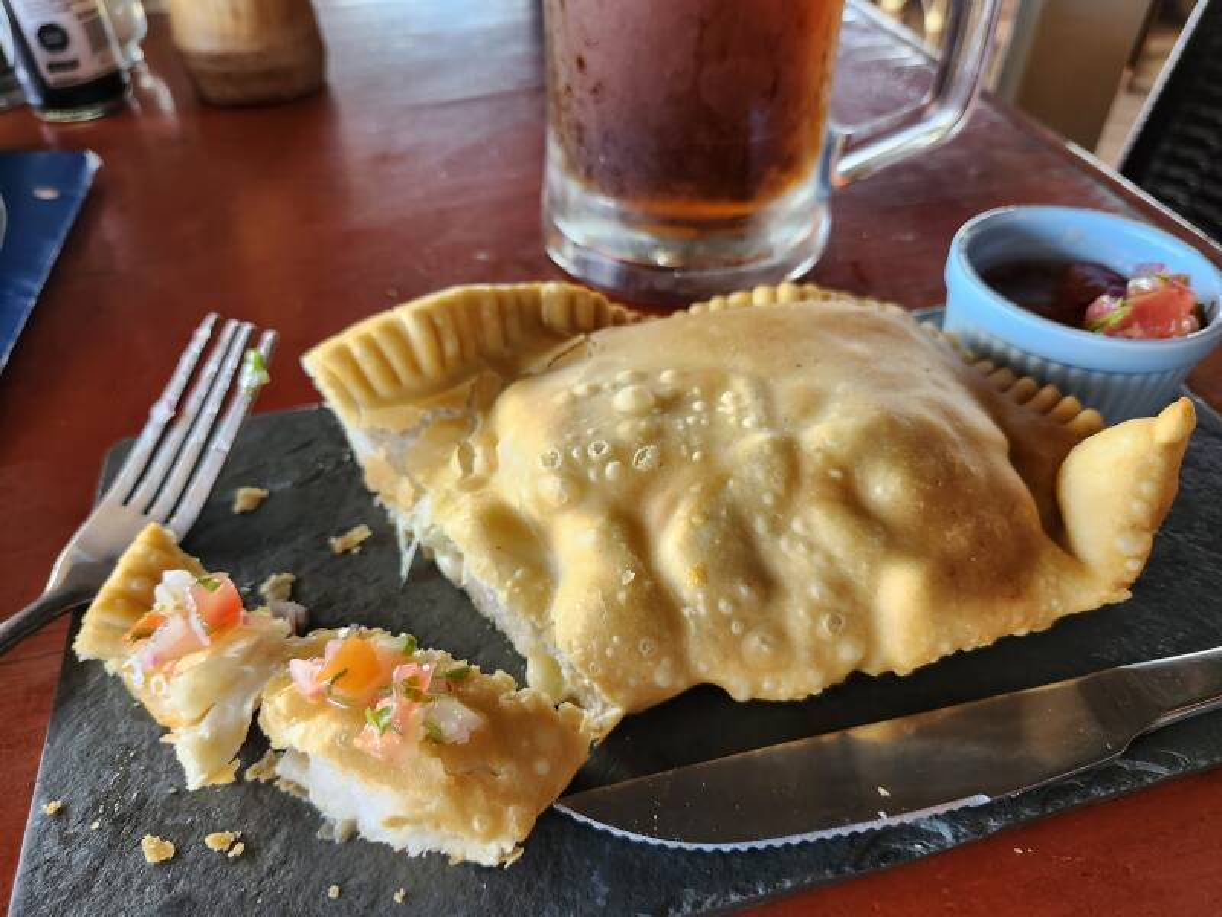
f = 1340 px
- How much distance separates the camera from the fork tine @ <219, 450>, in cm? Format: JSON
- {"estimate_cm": 25.2}
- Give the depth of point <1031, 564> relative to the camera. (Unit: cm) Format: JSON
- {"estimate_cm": 21.5}
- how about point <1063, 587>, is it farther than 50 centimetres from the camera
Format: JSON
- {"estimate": false}
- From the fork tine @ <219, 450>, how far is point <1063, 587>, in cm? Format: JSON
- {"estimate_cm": 15.3}
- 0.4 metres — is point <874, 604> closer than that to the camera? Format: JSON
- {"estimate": true}
